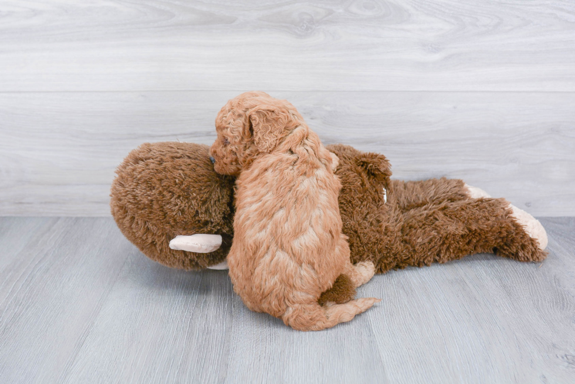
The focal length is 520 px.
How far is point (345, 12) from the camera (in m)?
0.64
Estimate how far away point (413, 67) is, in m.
0.66
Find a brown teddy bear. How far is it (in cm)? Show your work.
Pixel: (368, 210)
Endpoints: (110, 201), (544, 230)
Apparent size = sqrt((544 - 110)^2 + (230 - 201)^2) = 435 px
Actual size: about 50.9 cm
Depth = focal length * actual size / apparent size = 520 * 50.9 / 435 = 60.8 cm
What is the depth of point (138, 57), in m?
0.66
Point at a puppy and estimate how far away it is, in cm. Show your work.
Pixel: (284, 213)
Endpoints: (250, 92), (317, 329)
Apparent size = sqrt((317 - 250)^2 + (329 - 92)^2) = 246 px
Actual size: about 24.5 cm
Depth = focal length * actual size / apparent size = 520 * 24.5 / 246 = 51.8 cm
